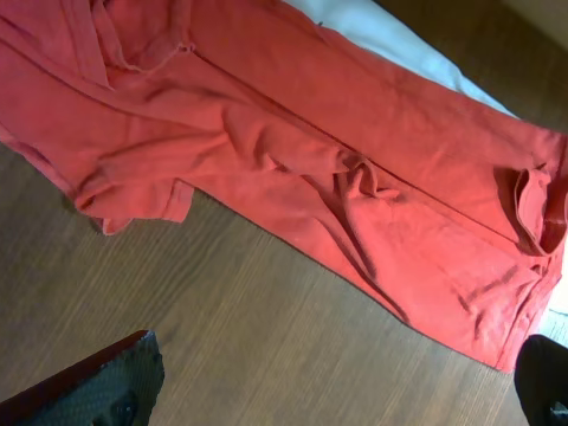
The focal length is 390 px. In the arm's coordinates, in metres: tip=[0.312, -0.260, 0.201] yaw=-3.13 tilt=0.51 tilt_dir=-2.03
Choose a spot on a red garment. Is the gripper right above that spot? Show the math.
Red garment: at (159, 98)
Going straight down, the gripper lands at: (273, 260)
Gap right in the picture ~ -0.083 m
Gap up in the picture ~ 0.118 m
Picture right, in the arm's axes = (cos(yaw), sin(yaw)) = (cos(-3.13), sin(-3.13)) = (-1.000, -0.012)
Picture up, in the arm's axes = (-sin(yaw), cos(yaw)) = (0.012, -1.000)
Move = gap right * picture right + gap up * picture up = -0.083 * (-1.000, -0.012) + 0.118 * (0.012, -1.000) = (0.084, -0.117) m
New position = tip + move = (0.312, -0.260) + (0.084, -0.117) = (0.396, -0.377) m
Distance to move = sqrt(0.084**2 + (-0.117)**2) = 0.144 m
Lined up (within 0.02 m)? 0.144 >= 0.02, so no
